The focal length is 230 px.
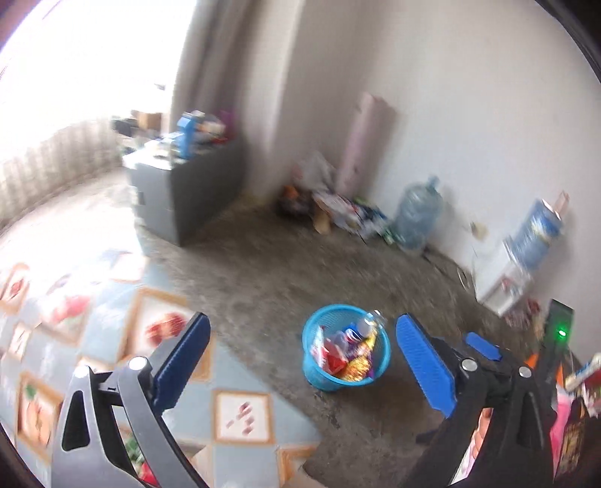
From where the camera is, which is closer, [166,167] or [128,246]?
[128,246]

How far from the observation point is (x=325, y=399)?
2.100ft

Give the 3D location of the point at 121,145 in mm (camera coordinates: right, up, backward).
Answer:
(-1608, 975, -1440)

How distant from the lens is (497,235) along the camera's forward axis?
3.674ft

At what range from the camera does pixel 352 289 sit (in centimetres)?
101.9

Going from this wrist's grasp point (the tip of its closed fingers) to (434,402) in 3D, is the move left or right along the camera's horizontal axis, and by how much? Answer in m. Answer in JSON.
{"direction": "right", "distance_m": 0.051}

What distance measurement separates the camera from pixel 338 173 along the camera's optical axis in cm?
145.5

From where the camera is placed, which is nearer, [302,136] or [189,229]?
[189,229]

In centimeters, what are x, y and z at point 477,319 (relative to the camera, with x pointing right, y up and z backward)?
(101.8, -37.7, -101.1)

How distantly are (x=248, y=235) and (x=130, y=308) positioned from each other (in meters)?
0.904

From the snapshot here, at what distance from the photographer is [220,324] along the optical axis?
30.39 inches

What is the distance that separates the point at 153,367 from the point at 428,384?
0.105 m

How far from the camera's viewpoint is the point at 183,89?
89.4 centimetres

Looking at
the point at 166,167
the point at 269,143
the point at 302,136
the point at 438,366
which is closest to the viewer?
the point at 438,366

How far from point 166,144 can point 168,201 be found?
24.3 cm

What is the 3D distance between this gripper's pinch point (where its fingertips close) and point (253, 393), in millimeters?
177

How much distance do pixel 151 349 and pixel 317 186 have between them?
1.363 metres

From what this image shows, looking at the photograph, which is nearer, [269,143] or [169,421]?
[169,421]

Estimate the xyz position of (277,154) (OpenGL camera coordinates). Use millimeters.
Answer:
(-131, 570, -1243)

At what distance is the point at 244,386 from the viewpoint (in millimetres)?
241

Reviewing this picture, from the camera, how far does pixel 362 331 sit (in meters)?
0.616

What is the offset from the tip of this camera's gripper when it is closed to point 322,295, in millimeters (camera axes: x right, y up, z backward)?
(91, -140, -834)

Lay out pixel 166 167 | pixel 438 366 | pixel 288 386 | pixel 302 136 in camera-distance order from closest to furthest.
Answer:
1. pixel 438 366
2. pixel 288 386
3. pixel 166 167
4. pixel 302 136

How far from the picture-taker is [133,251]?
344mm

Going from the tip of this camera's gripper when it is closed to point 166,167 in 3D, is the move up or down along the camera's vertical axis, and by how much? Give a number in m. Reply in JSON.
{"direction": "up", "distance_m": 0.378}

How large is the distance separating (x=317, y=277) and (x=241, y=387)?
0.815 metres

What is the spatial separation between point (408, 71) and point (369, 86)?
29.9 centimetres
